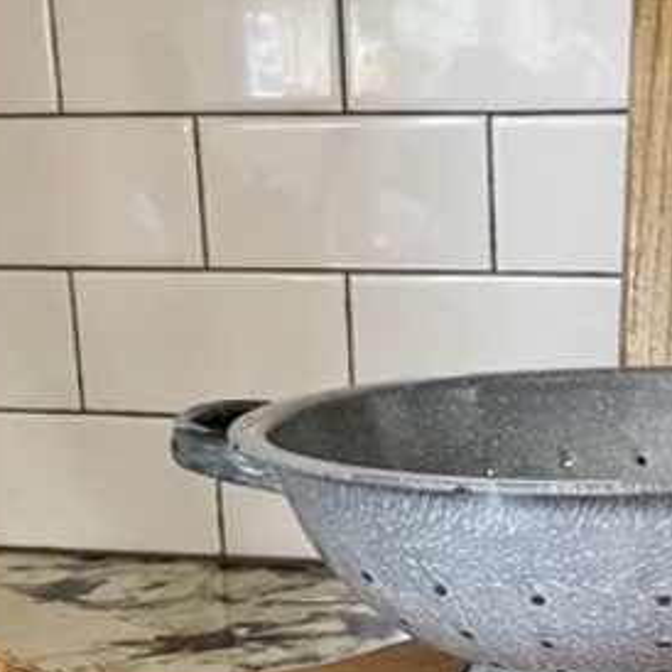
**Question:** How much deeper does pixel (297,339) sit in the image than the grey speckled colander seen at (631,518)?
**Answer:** 0.5 meters

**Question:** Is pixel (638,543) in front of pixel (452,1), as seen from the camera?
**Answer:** yes

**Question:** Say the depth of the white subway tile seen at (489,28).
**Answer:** 1.2 meters

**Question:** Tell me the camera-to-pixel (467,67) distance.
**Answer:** 1.2 meters

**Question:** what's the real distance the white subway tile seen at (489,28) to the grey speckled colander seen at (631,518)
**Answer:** 0.5 meters

